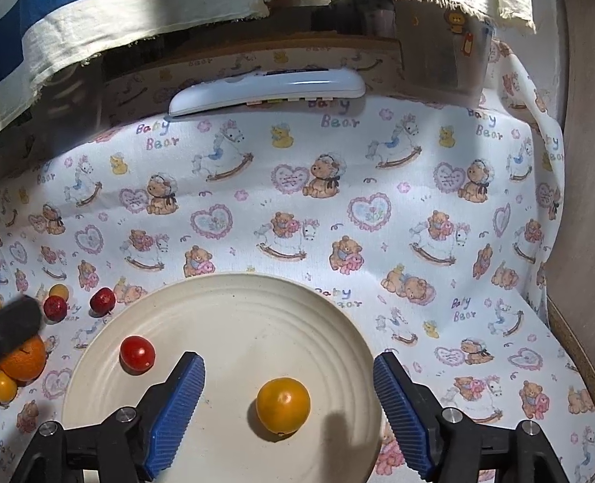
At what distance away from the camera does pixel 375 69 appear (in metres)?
0.269

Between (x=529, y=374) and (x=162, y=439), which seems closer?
(x=162, y=439)

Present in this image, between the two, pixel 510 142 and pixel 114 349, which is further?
pixel 510 142

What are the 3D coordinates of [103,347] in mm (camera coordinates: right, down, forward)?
(-138, 71, 164)

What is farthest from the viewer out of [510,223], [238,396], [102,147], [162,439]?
[510,223]

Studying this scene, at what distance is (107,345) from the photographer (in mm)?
167

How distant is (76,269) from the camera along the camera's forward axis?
24.7 centimetres

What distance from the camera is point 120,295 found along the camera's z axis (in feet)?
0.792

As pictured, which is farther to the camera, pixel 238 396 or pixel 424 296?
pixel 424 296

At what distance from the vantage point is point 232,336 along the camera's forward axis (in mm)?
190

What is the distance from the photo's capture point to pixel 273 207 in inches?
9.16

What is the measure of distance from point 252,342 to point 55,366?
182 mm

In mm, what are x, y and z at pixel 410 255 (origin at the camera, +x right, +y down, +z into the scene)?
(95, 10, 234)

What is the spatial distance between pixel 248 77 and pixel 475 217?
207 millimetres

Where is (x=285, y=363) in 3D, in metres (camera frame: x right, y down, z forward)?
(-0.007, 0.076, 0.171)

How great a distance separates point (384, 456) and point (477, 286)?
18.3 cm

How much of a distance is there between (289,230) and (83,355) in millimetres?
190

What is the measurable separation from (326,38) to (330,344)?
31.9cm

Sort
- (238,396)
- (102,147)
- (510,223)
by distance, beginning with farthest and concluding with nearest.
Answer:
(510,223) > (102,147) > (238,396)

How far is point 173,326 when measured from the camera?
0.197m

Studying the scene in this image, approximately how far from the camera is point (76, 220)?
0.222 metres

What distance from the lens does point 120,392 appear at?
5.87 inches

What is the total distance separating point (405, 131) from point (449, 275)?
0.123 meters
